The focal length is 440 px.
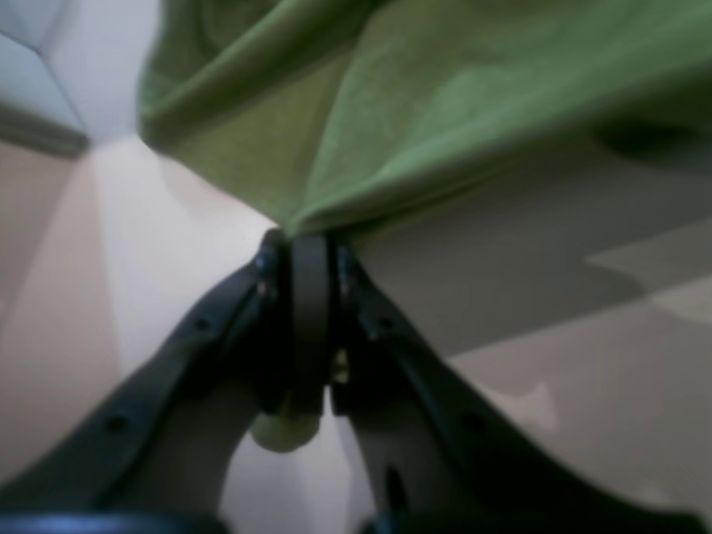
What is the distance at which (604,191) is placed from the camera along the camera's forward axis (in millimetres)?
188

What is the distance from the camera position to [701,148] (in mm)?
174

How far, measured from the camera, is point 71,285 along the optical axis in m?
0.319

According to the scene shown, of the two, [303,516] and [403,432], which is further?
[303,516]

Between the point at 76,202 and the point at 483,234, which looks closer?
the point at 483,234

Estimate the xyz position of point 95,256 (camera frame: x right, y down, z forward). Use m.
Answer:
(-0.197, -0.008, 0.309)

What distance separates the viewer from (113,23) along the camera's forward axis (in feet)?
1.020

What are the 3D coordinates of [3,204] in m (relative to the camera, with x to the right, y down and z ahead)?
(-0.320, -0.058, 0.360)

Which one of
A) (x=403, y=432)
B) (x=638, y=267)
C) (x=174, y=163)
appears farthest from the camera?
(x=174, y=163)

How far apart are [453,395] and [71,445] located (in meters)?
0.054

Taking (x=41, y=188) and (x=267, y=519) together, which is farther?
(x=41, y=188)

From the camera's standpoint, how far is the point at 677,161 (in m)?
0.177

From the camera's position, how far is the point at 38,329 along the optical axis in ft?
1.090

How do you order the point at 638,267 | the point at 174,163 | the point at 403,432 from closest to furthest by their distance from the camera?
the point at 403,432
the point at 638,267
the point at 174,163

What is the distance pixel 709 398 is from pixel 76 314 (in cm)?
37.4

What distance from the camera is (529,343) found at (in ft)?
0.647

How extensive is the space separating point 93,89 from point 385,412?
353 millimetres

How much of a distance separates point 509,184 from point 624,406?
100mm

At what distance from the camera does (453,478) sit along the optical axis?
2.24 inches

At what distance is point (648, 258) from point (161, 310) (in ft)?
0.862

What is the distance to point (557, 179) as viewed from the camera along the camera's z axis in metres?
0.194

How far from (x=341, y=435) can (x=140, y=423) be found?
183mm

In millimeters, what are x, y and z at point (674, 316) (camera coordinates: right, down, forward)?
(119, 19, 179)
